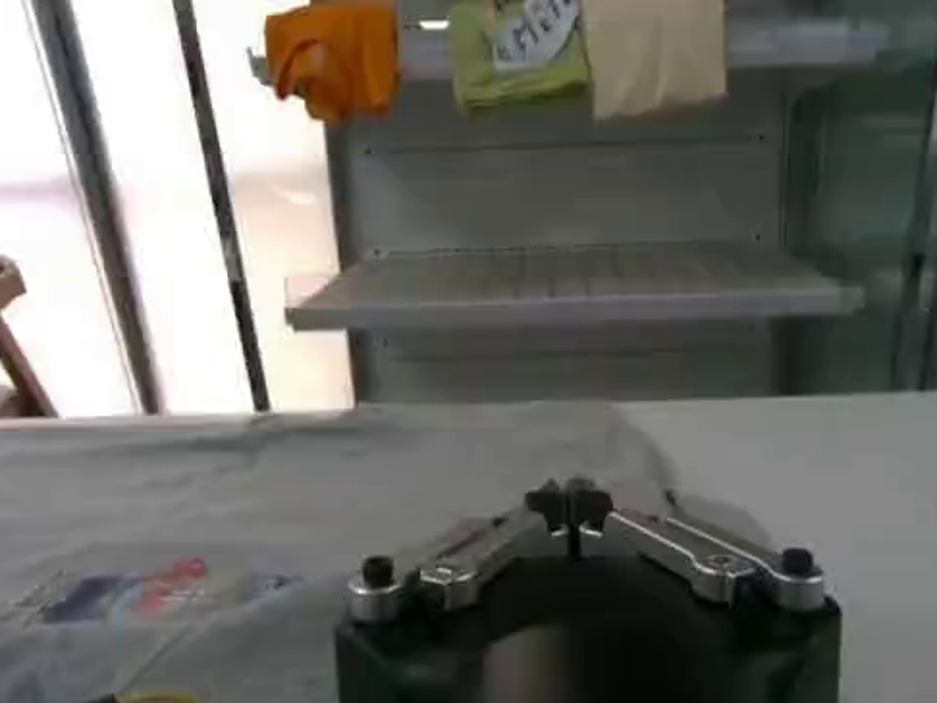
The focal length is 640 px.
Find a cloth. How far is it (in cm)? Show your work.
Pixel: (656, 45)
Opposite edges: (588, 59), (725, 59)
Apparent size = 725 - 588 = 137 px
Physical size ≈ 18.9 cm
Distance from the camera = focal length × physical size / apparent size = 640 × 18.9 / 137 = 88.3 cm
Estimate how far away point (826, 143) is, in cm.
113.1
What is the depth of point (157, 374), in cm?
171.5
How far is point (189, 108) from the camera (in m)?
1.485
